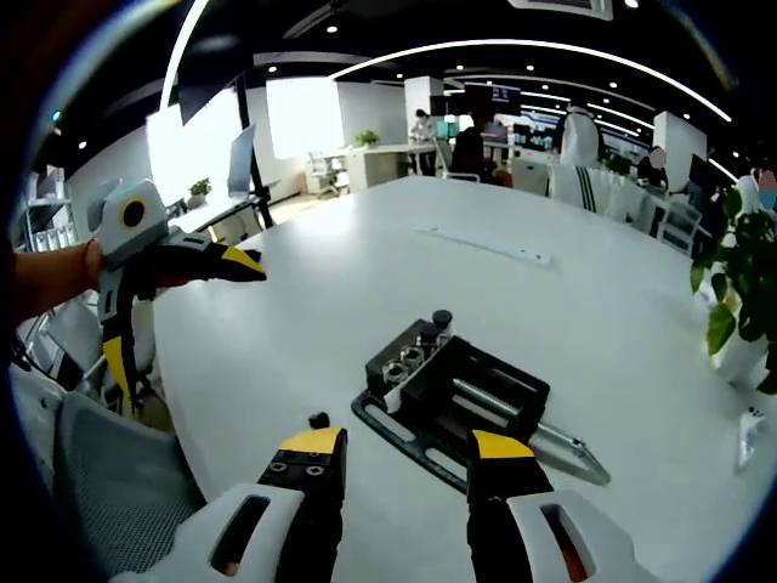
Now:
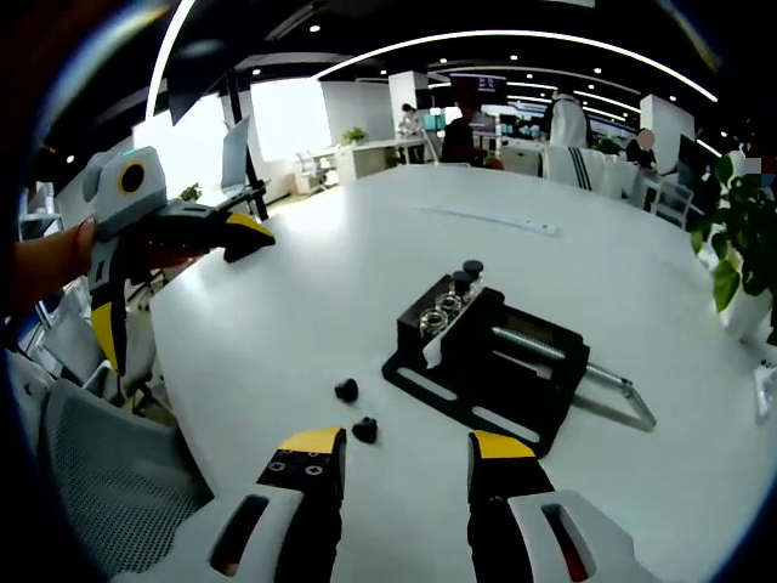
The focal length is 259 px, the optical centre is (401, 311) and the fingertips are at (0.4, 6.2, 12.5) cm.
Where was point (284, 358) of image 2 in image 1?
[270, 382]
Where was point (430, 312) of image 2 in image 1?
[394, 363]
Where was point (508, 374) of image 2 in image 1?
[465, 422]
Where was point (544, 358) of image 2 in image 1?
[499, 412]
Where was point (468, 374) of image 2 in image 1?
[427, 419]
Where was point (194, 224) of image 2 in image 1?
[193, 255]
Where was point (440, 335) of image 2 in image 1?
[400, 385]
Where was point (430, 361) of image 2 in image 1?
[390, 407]
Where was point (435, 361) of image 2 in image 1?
[394, 408]
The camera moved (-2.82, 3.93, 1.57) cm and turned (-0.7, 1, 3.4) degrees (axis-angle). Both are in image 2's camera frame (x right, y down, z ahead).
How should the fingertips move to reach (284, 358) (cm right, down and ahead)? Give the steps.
In image 1: (270, 382)
Lens distortion: too large to triangulate
Depth by eye ≈ 24.1 cm
Right of the camera ≈ -11.9 cm
Down from the camera ≈ 4.8 cm
From the fingertips = (right, down, depth) - fingertips = (-11.9, 4.8, 24.1) - (0.4, 6.2, 12.5) = (-12.3, -1.4, 11.6) cm
Would closing now pinch that exact spot? no
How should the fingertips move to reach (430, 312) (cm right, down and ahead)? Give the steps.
In image 1: (394, 363)
Lens distortion: small
With the camera's turn undone = (394, 363) rotated by (0.7, -1, -3.4) degrees = (392, 360)
Shift in y = 360 - 312 = 48 px
Pixels from centre = 360 - 311 = 49 px
Depth = (focal length · move down - pixels from centre · move ahead) / shift = (259 · 3.93 - 49 · 1.57) / 48 = (1017.87 - 76.93) / 48 = 940.94 / 48 = 19.6 cm
Right of the camera = (x - centre x) · depth / focal length = (430 - 401) · 19.6 / 259 = 2.2 cm
Down from the camera = (y - centre y) · depth / focal length = (312 - 311) · 19.6 / 259 = 0.1 cm
From the fingertips = (right, down, depth) - fingertips = (2.2, 0.1, 19.6) - (0.4, 6.2, 12.5) = (1.8, -6.1, 7.1) cm
Would closing now pinch that exact spot? no
